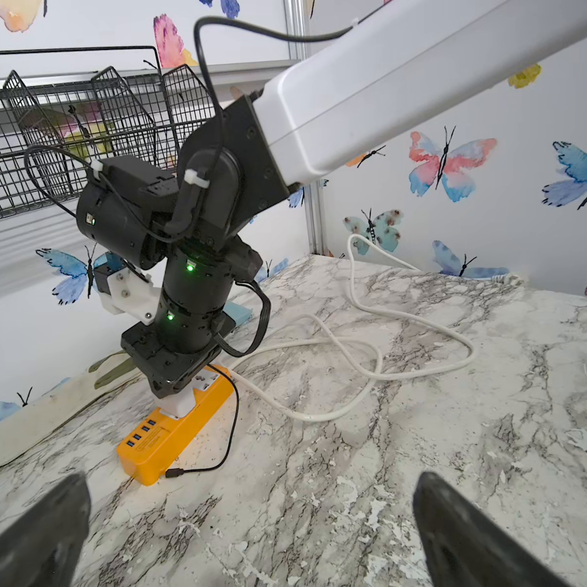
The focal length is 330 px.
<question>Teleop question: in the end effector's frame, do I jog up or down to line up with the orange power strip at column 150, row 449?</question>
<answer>down</answer>
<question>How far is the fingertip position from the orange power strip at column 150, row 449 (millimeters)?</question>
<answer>292 mm</answer>
